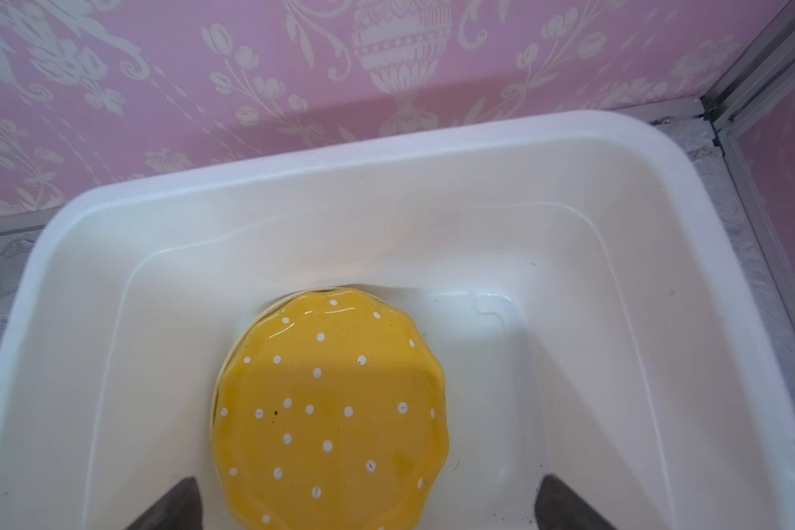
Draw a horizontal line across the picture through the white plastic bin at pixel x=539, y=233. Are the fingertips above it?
No.
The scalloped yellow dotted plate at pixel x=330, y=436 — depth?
Approx. 10.8 in.
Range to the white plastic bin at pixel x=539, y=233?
Approx. 9.2 in.
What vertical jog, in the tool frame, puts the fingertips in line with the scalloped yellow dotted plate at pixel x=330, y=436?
Down: 5.0 in.
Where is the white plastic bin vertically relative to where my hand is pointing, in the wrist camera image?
Up: 0.8 in.
